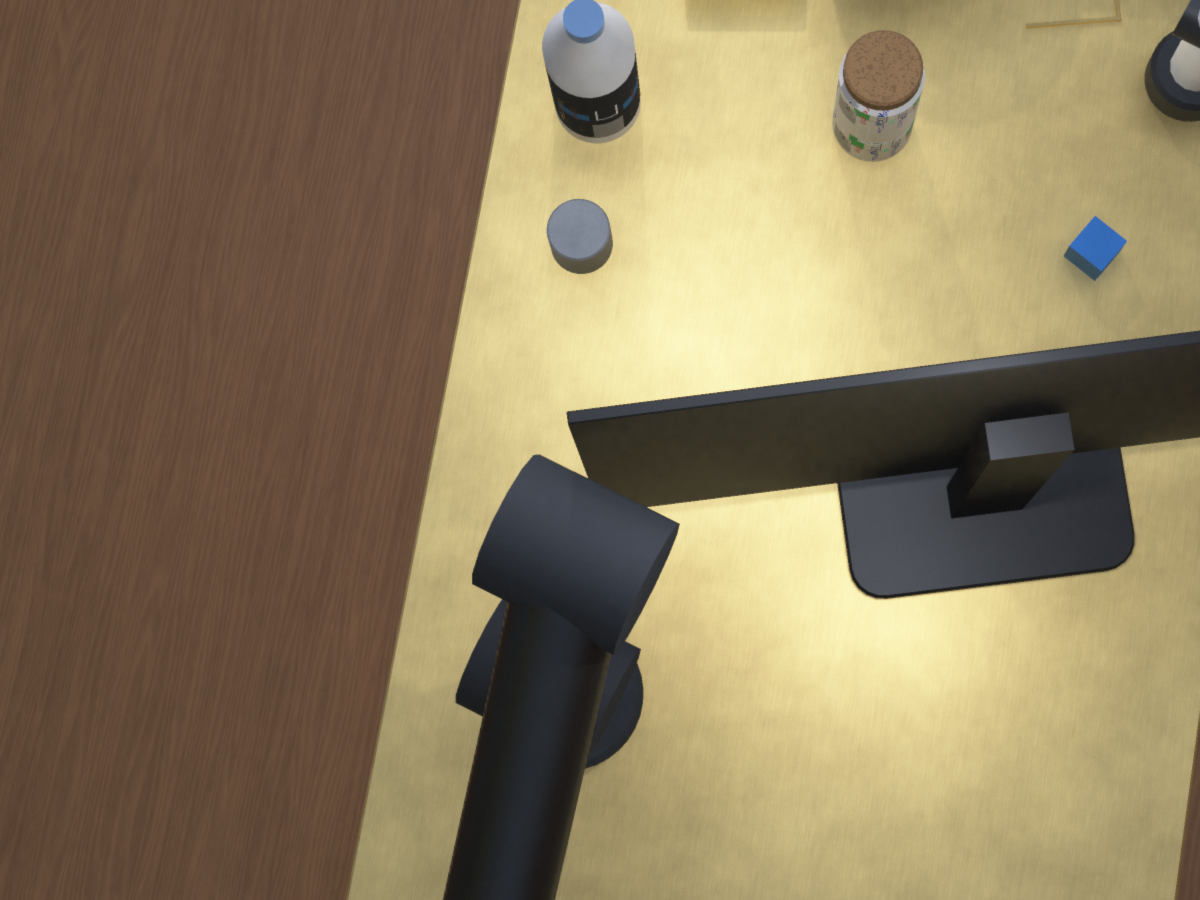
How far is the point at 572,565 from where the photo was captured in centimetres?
136.5

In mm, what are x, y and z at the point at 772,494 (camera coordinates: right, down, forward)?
(135, 35, 1785)

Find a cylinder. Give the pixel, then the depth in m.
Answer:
(580, 236), 1.782 m

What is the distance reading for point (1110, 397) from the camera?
4.832 ft

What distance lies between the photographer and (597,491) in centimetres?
139.3

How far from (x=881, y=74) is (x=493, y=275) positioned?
0.35m

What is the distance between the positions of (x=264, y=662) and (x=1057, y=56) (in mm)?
1271

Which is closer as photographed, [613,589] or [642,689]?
[613,589]

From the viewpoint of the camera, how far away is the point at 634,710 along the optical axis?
5.667 feet

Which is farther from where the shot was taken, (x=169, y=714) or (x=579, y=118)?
(x=169, y=714)

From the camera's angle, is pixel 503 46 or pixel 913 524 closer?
pixel 913 524

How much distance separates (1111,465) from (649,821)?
0.45 m

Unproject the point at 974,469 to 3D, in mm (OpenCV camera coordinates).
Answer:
(260, 14, 1586)

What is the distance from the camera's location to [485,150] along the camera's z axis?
2.77 m

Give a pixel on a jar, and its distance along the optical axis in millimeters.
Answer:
(877, 95), 1691 millimeters

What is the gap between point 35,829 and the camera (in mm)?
2662

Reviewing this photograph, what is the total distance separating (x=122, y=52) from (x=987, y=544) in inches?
58.80

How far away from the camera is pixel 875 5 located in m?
1.85

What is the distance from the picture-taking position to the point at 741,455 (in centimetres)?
152.3
